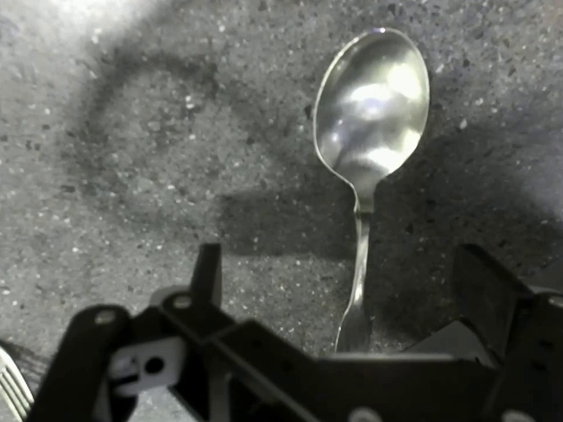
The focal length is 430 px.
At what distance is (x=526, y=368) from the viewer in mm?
86

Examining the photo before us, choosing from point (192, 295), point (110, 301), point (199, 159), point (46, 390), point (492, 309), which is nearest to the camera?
point (46, 390)

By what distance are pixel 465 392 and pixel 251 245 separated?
4.39 inches

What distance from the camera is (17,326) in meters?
0.20

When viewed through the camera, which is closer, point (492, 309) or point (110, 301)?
point (492, 309)

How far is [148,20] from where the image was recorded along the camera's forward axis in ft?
0.46

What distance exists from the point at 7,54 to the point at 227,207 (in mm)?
95

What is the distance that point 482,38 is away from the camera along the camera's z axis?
5.89 inches

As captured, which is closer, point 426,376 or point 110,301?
point 426,376

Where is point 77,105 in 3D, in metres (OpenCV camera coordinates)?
(-0.075, -0.038, 0.153)

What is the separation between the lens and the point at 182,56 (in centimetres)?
14.7

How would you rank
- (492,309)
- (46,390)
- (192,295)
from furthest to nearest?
(492,309), (192,295), (46,390)

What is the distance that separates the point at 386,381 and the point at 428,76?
0.11 metres

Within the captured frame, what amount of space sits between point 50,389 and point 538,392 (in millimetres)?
90

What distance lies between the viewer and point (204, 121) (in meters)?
0.16

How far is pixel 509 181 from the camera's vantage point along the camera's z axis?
176mm

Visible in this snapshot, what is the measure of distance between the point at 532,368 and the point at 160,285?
149 mm

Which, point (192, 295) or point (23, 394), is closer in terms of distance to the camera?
point (192, 295)

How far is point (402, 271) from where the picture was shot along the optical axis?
19.6cm

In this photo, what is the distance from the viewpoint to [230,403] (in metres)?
0.10

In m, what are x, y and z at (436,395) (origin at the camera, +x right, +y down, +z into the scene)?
(0.030, 0.037, 0.087)

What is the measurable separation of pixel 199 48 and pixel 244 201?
2.40 inches

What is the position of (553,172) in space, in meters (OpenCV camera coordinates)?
(0.106, -0.015, 0.175)
